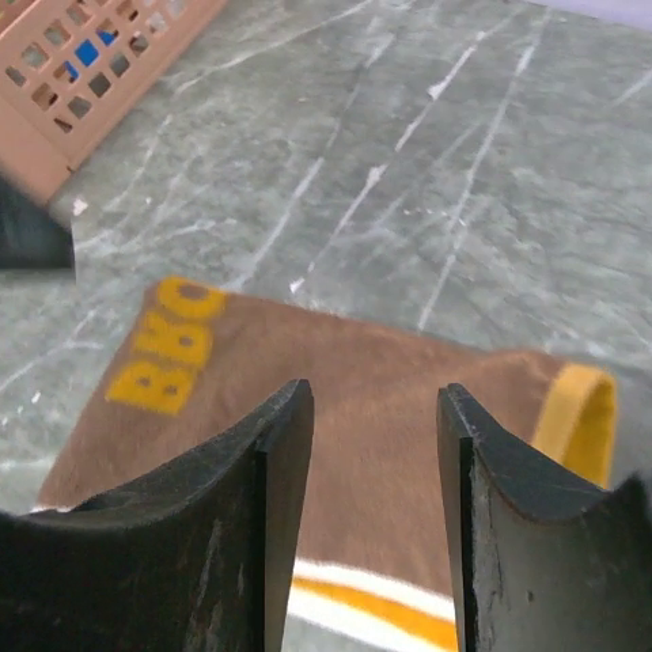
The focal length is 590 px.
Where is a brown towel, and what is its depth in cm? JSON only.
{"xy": [215, 347], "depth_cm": 28.9}
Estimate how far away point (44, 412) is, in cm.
33.3
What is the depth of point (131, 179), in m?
0.398
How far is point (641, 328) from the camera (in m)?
0.281
